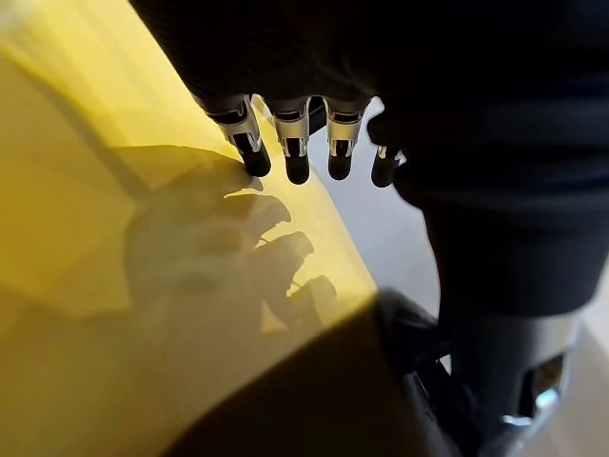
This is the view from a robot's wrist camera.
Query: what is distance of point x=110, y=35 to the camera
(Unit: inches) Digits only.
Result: 4.9
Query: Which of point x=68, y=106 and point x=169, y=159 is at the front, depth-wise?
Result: point x=68, y=106
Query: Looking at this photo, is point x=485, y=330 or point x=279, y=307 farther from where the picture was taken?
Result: point x=279, y=307
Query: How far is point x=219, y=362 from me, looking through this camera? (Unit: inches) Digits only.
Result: 4.1
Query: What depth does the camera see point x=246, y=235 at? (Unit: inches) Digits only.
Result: 5.4
